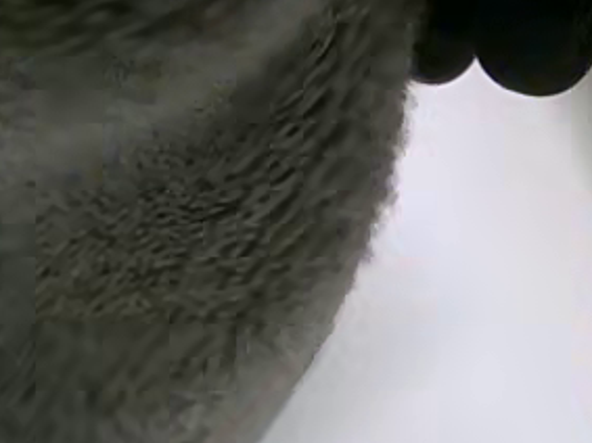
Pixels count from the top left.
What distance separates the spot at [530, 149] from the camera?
563 millimetres
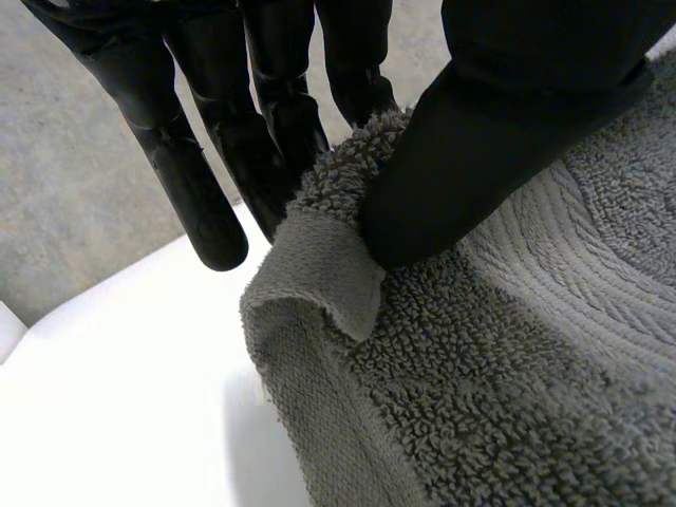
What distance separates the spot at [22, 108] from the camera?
492 millimetres
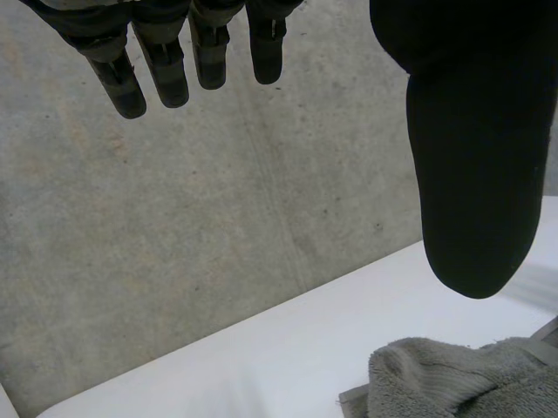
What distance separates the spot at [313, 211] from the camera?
737 millimetres
